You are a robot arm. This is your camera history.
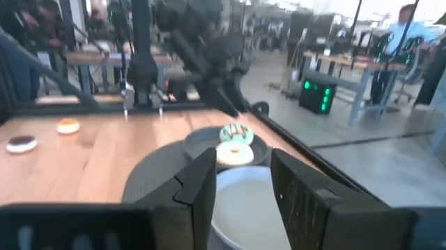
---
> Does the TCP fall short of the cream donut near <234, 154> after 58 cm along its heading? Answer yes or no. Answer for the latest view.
No.
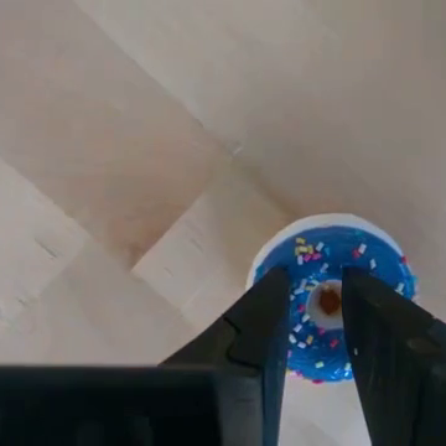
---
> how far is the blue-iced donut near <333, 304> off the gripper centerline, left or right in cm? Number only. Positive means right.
0.3
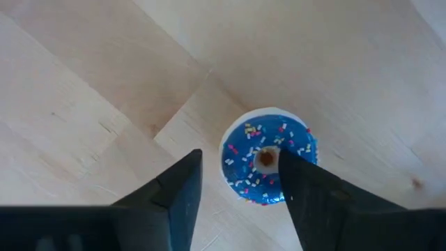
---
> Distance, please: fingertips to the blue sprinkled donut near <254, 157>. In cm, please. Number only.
1.0
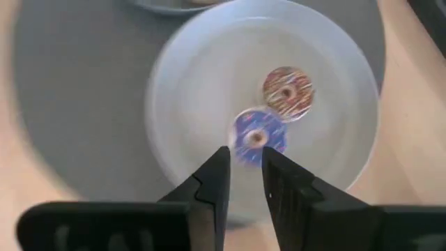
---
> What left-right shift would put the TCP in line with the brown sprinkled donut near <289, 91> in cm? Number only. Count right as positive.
4.7
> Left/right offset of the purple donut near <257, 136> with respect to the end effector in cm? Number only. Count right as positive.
1.8
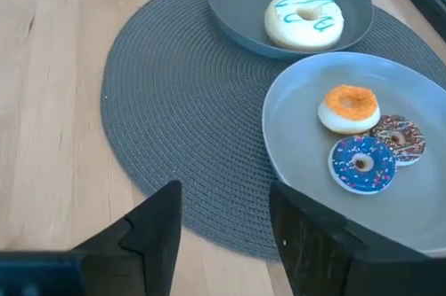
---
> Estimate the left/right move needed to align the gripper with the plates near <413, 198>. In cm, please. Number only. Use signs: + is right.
16.5
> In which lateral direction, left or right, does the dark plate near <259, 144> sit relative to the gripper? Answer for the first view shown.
right
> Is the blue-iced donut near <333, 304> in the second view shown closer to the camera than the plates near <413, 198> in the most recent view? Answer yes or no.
Yes.
